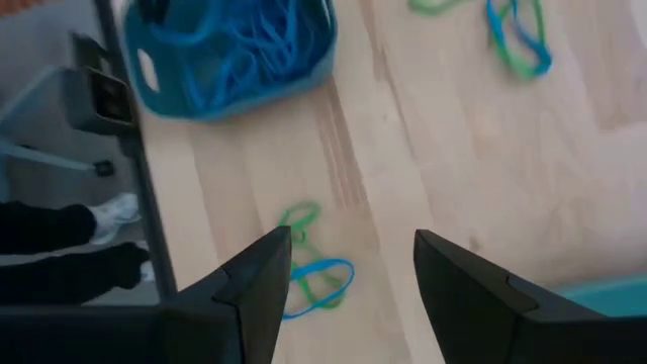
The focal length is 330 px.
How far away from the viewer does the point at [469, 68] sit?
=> That's 26.6 centimeters.
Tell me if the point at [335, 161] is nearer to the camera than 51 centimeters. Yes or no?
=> Yes
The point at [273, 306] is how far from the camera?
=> That's 8.2 centimeters.
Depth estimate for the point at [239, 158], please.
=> Depth: 29.0 centimeters.
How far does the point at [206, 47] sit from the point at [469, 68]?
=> My estimate is 22.7 centimeters.
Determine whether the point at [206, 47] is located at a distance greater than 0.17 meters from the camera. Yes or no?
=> Yes
